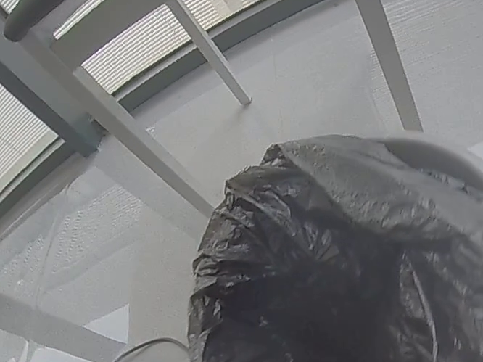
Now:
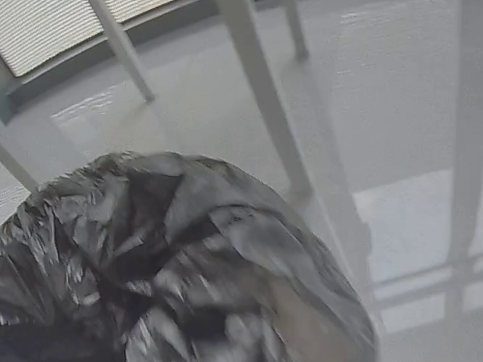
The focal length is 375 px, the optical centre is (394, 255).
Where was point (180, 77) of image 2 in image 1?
[268, 79]
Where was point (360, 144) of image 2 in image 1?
[458, 115]
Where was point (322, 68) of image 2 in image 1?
[403, 53]
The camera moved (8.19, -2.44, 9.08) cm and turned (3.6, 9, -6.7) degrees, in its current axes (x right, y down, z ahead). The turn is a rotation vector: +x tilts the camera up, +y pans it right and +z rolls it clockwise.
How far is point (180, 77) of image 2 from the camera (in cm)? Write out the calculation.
Same point in image 1: (268, 79)
Lens distortion: too large to triangulate
Estimated depth ≈ 68.4 cm
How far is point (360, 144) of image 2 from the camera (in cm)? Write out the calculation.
Same point in image 1: (458, 115)
Lens distortion: too large to triangulate
Estimated depth ≈ 51.4 cm
